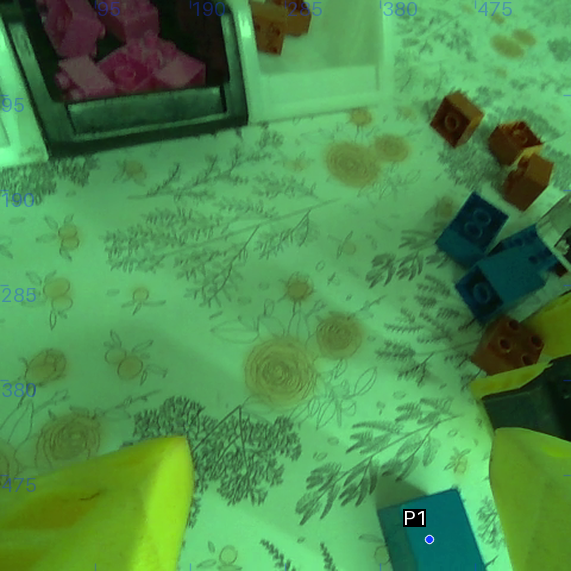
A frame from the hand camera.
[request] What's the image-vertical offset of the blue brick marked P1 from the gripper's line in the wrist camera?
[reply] 11.6 cm down
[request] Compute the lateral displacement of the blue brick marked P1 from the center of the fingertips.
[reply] 4.1 cm to the right
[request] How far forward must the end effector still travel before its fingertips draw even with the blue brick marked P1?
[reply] 6.4 cm
